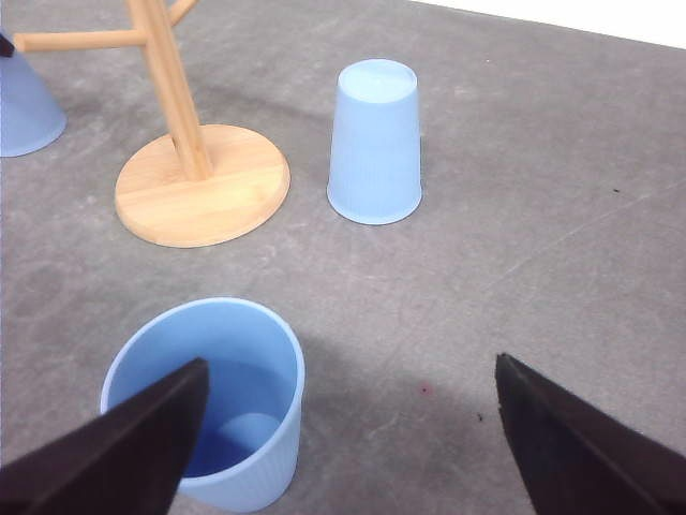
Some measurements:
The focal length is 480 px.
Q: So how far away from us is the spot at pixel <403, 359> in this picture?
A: 325 mm
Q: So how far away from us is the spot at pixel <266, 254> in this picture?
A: 385 mm
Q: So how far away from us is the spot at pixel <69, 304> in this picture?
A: 357 mm
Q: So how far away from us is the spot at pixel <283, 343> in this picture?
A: 224 mm
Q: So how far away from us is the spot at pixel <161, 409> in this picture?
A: 97 mm
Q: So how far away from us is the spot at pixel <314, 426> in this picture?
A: 298 mm
